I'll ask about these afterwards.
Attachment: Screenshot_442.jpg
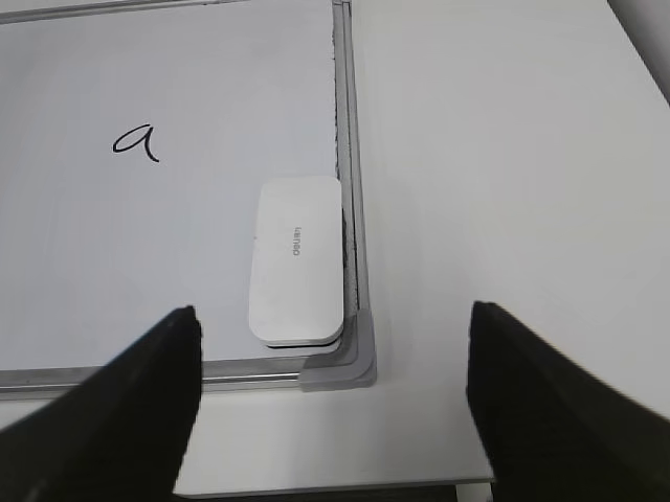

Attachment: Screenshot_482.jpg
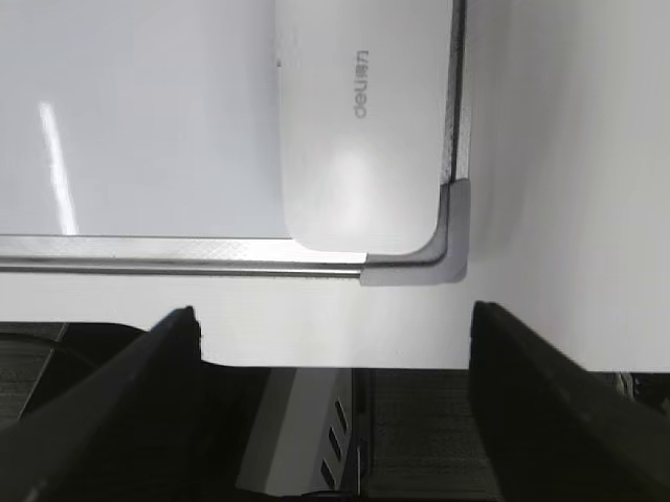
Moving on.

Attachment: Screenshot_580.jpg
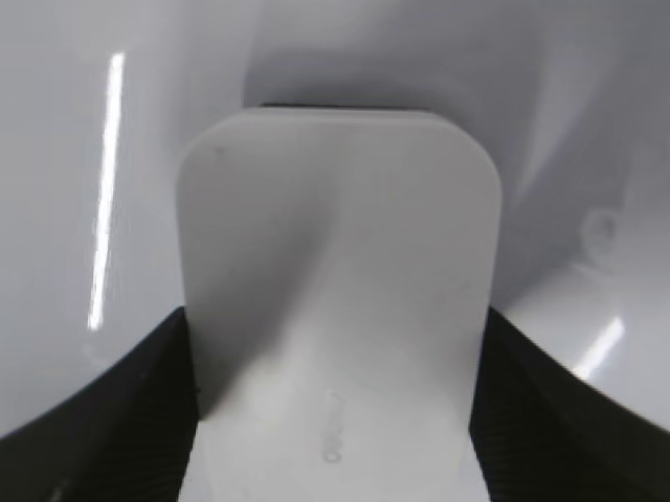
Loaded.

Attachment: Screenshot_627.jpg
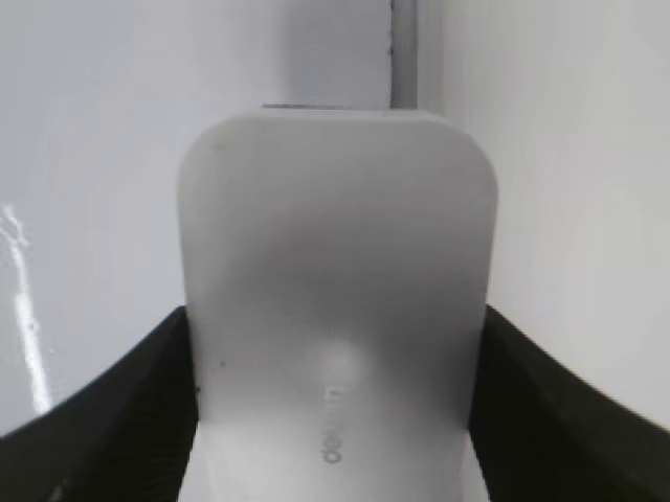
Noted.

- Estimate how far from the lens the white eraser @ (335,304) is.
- The depth is 10.7cm.
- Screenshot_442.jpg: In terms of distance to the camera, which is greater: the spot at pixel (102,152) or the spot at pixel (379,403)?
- Looks like the spot at pixel (102,152).
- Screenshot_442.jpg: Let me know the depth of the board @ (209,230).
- It's about 39.8cm away.
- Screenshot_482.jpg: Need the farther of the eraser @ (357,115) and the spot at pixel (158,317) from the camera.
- The spot at pixel (158,317) is the more distant one.
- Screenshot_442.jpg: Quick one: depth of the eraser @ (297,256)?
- I'd say 35.1cm.
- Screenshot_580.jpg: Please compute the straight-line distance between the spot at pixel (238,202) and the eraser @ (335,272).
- About 2.3cm, straight-line.
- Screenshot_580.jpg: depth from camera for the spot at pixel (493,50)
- 12.3cm from the camera.
